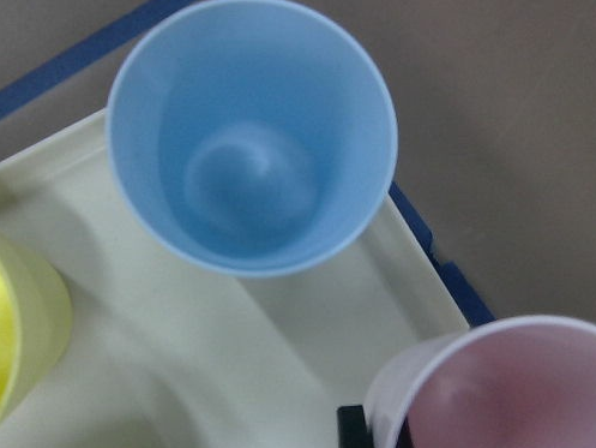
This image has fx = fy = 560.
Prompt: Is the pink cup at (539, 420) or the light blue cup at (252, 133) the nearer one?
Response: The pink cup

Prompt: Depth reading at pixel (301, 169) in inches?
Response: Around 9.1in

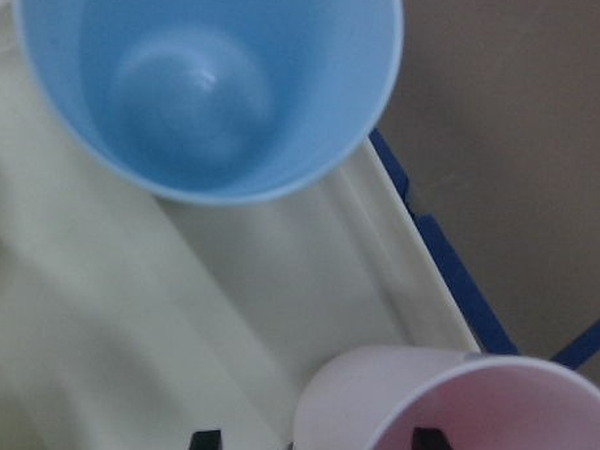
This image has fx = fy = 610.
Prompt: Is pixel (158, 189) or the tray at (241, 283) the nearer one?
Response: Pixel (158, 189)

Prompt: Depth reading at pixel (208, 119) in inches?
Response: Around 7.9in

